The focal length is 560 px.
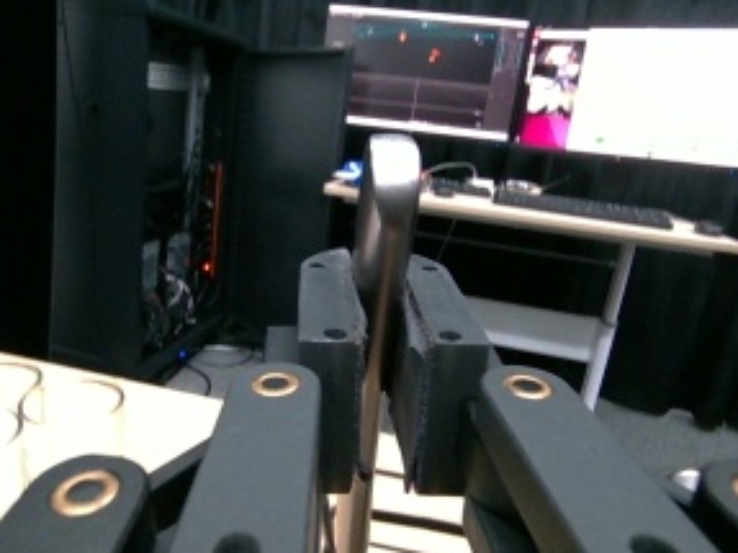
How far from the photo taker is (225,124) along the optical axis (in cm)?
195.5

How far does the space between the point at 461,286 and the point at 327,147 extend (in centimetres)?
72.0

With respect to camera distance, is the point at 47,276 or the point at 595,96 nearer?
the point at 47,276

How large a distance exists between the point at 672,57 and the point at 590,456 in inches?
70.68

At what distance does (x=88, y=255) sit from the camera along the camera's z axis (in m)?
1.54

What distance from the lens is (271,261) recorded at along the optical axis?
190.3 centimetres

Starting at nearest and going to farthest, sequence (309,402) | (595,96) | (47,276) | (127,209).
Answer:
(309,402), (47,276), (127,209), (595,96)

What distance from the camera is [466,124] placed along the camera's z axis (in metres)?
1.75

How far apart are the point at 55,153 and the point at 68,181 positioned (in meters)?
0.12

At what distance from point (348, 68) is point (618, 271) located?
3.269 feet

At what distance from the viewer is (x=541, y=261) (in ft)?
6.43

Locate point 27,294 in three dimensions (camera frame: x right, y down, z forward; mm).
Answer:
(-899, 47, 1394)

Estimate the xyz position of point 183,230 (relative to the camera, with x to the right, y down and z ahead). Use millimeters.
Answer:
(-676, -169, 1992)

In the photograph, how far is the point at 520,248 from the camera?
76.88 inches

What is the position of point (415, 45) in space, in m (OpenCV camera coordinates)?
(0.137, -0.701, 1.712)

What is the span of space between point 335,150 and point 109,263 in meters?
0.73

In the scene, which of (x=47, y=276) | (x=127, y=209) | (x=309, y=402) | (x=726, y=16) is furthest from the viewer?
(x=726, y=16)

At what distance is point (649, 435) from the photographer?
1955 millimetres

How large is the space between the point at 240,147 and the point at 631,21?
1340 mm

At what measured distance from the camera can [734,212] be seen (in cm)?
190.0

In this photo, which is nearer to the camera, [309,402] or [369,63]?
[309,402]

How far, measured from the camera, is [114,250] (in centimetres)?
154.7

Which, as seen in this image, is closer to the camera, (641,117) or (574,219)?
(574,219)
